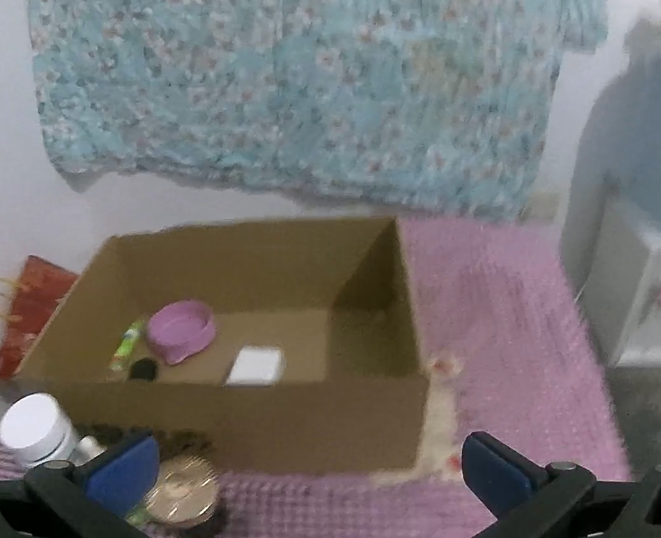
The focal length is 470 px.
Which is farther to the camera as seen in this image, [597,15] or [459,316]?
[597,15]

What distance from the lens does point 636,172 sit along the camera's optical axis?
0.914 metres

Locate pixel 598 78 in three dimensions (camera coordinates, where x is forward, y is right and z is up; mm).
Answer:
(893, 603, 445)

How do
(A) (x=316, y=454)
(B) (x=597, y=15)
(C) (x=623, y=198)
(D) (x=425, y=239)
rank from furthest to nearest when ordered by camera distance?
(C) (x=623, y=198)
(B) (x=597, y=15)
(D) (x=425, y=239)
(A) (x=316, y=454)

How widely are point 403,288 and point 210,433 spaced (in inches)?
7.31

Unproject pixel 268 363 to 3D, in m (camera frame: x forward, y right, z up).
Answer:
(0.409, -0.054, -0.082)

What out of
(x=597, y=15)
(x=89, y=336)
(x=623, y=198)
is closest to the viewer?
(x=89, y=336)

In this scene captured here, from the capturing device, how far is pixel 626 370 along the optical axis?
3.275 feet

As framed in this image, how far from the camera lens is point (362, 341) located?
46.3 centimetres

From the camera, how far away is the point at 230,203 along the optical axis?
1.181 meters

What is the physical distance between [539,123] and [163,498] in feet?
3.325

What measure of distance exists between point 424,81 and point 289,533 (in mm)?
907

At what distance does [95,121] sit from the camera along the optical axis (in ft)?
3.502

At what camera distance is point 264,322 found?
497mm

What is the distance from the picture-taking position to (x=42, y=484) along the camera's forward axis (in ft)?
0.225

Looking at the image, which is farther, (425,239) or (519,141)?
(519,141)

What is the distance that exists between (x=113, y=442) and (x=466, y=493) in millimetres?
276

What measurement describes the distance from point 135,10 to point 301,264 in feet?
2.710

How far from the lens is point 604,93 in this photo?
906mm

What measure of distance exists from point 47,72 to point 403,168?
3.013 feet

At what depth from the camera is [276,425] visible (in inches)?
11.97

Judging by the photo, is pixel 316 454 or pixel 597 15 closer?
pixel 316 454

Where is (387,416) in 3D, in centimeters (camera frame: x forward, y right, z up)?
(29.5, 3.7, -9.4)
